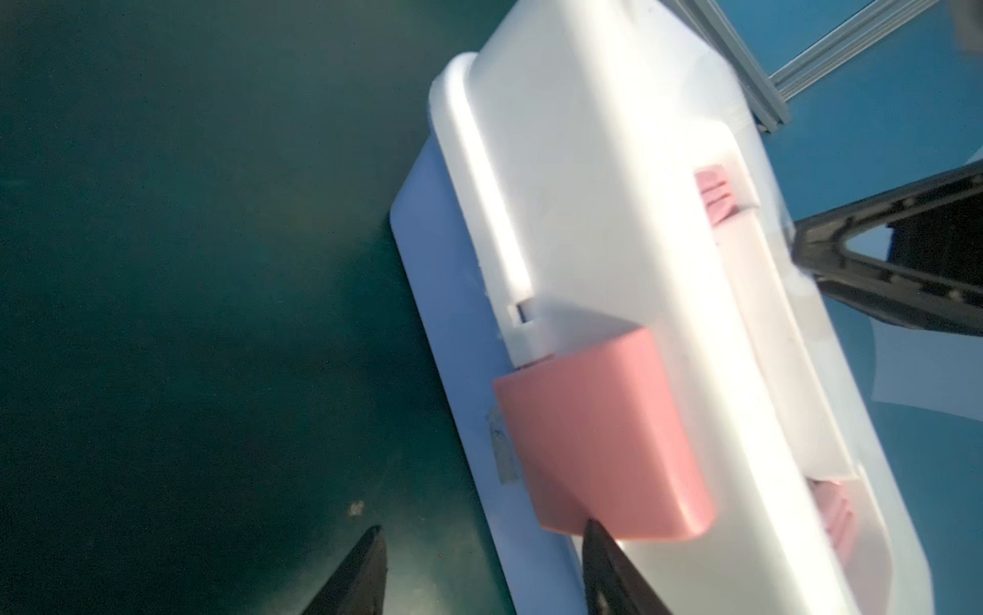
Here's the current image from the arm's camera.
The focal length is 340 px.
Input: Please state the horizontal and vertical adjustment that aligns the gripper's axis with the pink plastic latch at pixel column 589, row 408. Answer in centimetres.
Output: 2.8 cm to the right, then 3.1 cm up.
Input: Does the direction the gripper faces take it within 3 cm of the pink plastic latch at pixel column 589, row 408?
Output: no
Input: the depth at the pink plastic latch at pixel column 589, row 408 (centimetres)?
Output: 9.0 cm.
